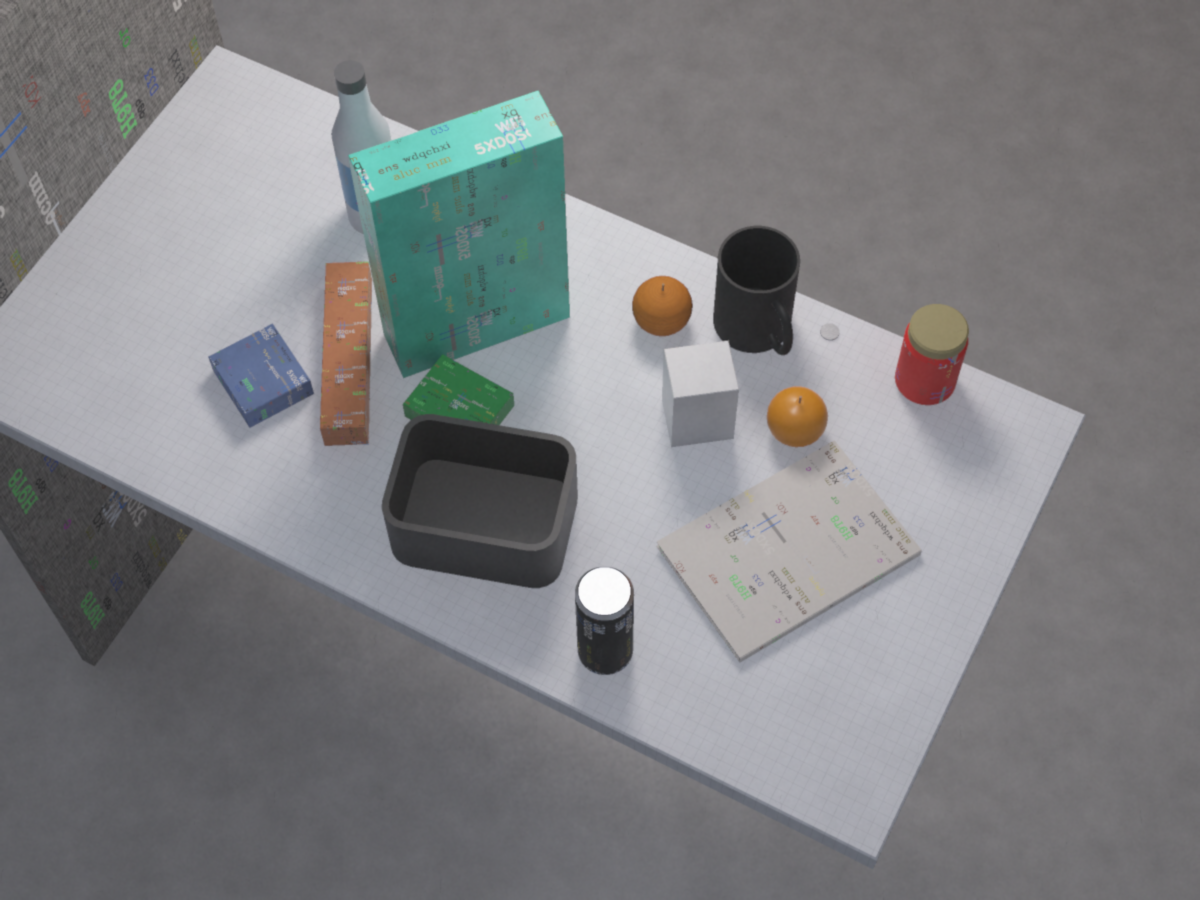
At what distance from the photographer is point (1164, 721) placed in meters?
2.498

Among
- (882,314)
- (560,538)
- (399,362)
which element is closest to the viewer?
(560,538)

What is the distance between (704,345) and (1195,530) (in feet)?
3.635

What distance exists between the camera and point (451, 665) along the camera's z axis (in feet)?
8.355

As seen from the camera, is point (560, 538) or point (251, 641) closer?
point (560, 538)

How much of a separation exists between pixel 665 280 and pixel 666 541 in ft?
0.921

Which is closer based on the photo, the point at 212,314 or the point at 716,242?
the point at 212,314

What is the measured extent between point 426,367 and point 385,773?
0.748m

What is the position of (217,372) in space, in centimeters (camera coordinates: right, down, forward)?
(-39.1, -7.9, 191.4)

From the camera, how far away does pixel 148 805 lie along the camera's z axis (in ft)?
8.047

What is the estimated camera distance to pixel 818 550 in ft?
5.983

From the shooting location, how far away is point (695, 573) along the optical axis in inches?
71.36

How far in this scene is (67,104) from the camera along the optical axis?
1.941 m

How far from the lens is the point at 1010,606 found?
101.69 inches

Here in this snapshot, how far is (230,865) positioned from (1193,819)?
1247 mm

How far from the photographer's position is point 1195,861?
240.4 centimetres

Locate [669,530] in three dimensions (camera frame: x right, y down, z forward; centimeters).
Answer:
(6.9, 7.9, 184.8)
